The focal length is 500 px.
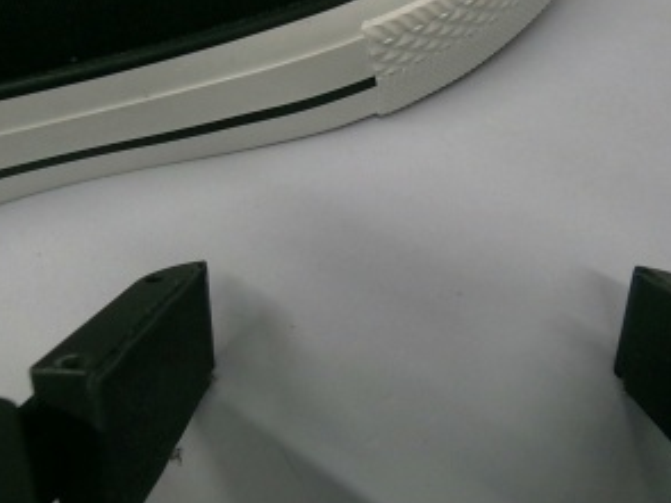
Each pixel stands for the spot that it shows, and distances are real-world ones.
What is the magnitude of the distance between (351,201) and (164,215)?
0.171ft

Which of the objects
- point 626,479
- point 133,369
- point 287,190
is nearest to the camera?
point 133,369

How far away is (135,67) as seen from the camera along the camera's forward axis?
12.6 cm

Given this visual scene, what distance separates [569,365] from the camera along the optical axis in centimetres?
11.1

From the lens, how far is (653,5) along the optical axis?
0.153 meters

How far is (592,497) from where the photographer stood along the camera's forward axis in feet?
0.328

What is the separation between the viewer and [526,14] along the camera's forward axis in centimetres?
14.6

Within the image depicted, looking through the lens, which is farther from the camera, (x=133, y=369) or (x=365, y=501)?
(x=365, y=501)

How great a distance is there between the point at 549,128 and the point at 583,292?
51 mm

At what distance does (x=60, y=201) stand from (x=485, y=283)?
122mm

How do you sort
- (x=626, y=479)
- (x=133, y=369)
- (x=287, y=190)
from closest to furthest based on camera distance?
(x=133, y=369) < (x=626, y=479) < (x=287, y=190)

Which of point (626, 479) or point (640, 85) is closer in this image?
point (626, 479)

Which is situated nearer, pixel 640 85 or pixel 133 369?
pixel 133 369

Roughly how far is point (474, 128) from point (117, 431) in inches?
4.71

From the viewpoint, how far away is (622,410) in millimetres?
97

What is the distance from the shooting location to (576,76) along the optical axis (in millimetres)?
147

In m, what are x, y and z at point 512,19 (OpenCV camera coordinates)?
(0.053, -0.069, 0.144)

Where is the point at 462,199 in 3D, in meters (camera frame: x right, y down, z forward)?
(0.035, -0.014, 0.133)

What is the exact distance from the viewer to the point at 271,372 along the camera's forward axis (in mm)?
118

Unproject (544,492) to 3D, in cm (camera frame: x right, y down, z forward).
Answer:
(4.4, 5.1, 10.1)

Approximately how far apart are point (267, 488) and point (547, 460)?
0.199 feet

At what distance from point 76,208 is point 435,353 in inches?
4.26

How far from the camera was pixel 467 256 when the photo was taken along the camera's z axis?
0.411 feet
